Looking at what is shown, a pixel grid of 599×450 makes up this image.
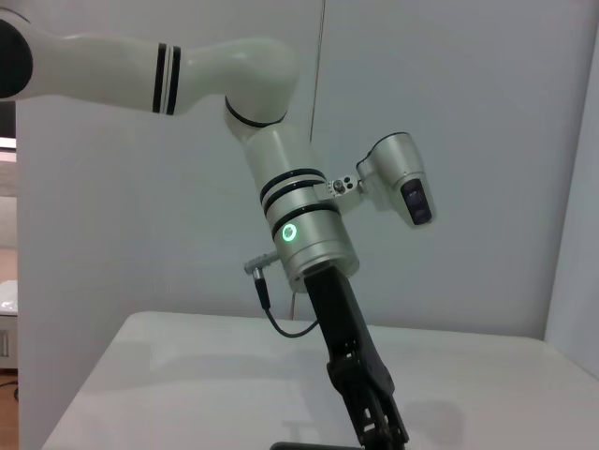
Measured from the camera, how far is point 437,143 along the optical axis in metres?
0.794

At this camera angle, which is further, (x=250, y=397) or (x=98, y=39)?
(x=250, y=397)

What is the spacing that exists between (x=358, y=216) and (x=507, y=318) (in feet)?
0.922

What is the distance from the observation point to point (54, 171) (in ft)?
2.543

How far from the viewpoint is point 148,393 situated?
1.869 ft

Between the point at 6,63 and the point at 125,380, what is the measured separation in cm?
34.0

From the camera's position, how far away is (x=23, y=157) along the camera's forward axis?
77.0cm

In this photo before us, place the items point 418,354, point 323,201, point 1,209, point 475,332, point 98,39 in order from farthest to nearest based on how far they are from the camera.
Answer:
point 1,209 > point 475,332 > point 418,354 > point 323,201 > point 98,39

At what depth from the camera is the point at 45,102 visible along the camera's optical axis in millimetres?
754

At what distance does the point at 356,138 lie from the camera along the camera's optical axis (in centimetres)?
78.3

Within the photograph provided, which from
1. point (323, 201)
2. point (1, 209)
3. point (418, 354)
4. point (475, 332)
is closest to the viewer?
point (323, 201)

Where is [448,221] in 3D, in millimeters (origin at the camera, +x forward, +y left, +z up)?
(822, -207, 7)

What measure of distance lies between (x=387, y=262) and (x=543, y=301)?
0.248 m

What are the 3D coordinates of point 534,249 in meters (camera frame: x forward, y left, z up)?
(0.842, -0.338, -0.034)

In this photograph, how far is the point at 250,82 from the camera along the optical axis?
459mm

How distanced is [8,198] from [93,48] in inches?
201.17

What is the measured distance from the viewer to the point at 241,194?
0.793m

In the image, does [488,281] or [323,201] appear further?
[488,281]

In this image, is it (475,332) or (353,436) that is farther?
(475,332)

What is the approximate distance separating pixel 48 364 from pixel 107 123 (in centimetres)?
36.7

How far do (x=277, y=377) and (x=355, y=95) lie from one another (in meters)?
0.385

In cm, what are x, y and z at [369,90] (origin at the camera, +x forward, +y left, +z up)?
(77.0, -8.6, 18.5)

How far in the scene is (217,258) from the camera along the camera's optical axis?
0.813 metres
